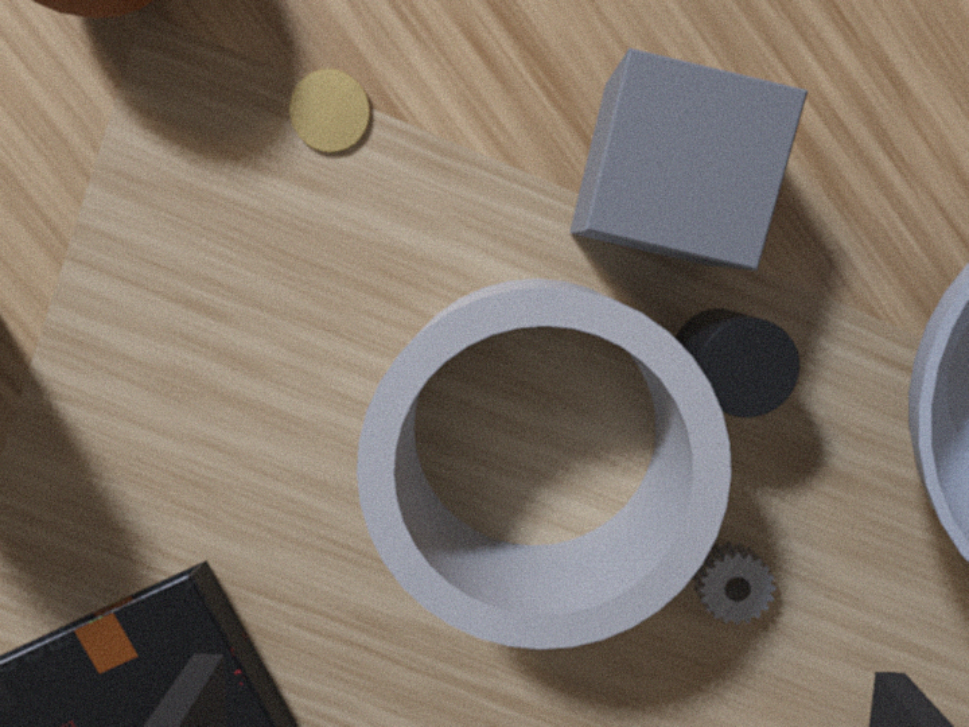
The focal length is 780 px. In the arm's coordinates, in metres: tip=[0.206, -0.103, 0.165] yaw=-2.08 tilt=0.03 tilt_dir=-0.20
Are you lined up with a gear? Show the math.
Gear: pixel (738, 595)
Spot straight below the gripper: (522, 467)
Offset right in the image ≈ 0.069 m
Offset up in the image ≈ -0.038 m
Image right, in the arm's axes = (cos(yaw), sin(yaw)) = (cos(-2.08), sin(-2.08)) = (-0.487, -0.873)
Image up, in the arm's axes = (-sin(yaw), cos(yaw)) = (0.873, -0.487)
Move = offset right × image right + offset up × image up = 0.069 × (-0.487, -0.873) + (-0.038) × (0.873, -0.487) = (-0.067, -0.042) m
Target = tip + move = (0.206, -0.103) + (-0.067, -0.042) = (0.139, -0.145) m
Distance to move = √((-0.067)² + (-0.042)²) = 0.079 m
Lined up (within 0.02 m)? 0.079 ≥ 0.02, so no
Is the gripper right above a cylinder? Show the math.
Cylinder: pixel (742, 360)
Spot straight below the gripper: (522, 467)
Offset right in the image ≈ 0.057 m
Offset up in the image ≈ 0.041 m
Image right, in the arm's axes = (cos(yaw), sin(yaw)) = (cos(-2.08), sin(-2.08)) = (-0.487, -0.873)
Image up, in the arm's axes = (-sin(yaw), cos(yaw)) = (0.873, -0.487)
Move = offset right × image right + offset up × image up = 0.057 × (-0.487, -0.873) + 0.041 × (0.873, -0.487) = (0.008, -0.070) m
Target = tip + move = (0.206, -0.103) + (0.008, -0.070) = (0.214, -0.173) m
Distance to move = √(0.008² + (-0.070)²) = 0.070 m
Lined up (within 0.02 m)? 0.070 ≥ 0.02, so no
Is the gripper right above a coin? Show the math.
Coin: pixel (330, 111)
Spot straight below the gripper: (522, 467)
Offset right in the image ≈ -0.059 m
Offset up in the image ≈ 0.108 m
Image right, in the arm's axes = (cos(yaw), sin(yaw)) = (cos(-2.08), sin(-2.08)) = (-0.487, -0.873)
Image up, in the arm's axes = (-sin(yaw), cos(yaw)) = (0.873, -0.487)
Move = offset right × image right + offset up × image up = -0.059 × (-0.487, -0.873) + 0.108 × (0.873, -0.487) = (0.123, -0.001) m
Target = tip + move = (0.206, -0.103) + (0.123, -0.001) = (0.329, -0.104) m
Distance to move = √(0.123² + (-0.001)²) = 0.123 m
Lined up (within 0.02 m)? 0.123 ≥ 0.02, so no
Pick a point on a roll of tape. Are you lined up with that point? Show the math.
Roll of tape: pixel (584, 567)
Spot straight below the gripper: (522, 467)
Offset right in the image ≈ 0.019 m
Offset up in the image ≈ -0.023 m
Image right, in the arm's axes = (cos(yaw), sin(yaw)) = (cos(-2.08), sin(-2.08)) = (-0.487, -0.873)
Image up, in the arm's axes = (-sin(yaw), cos(yaw)) = (0.873, -0.487)
Move = offset right × image right + offset up × image up = 0.019 × (-0.487, -0.873) + (-0.023) × (0.873, -0.487) = (-0.029, -0.005) m
Target = tip + move = (0.206, -0.103) + (-0.029, -0.005) = (0.177, -0.108) m
Distance to move = √((-0.029)² + (-0.005)²) = 0.029 m
Lined up (within 0.02 m)? 0.029 ≥ 0.02, so no
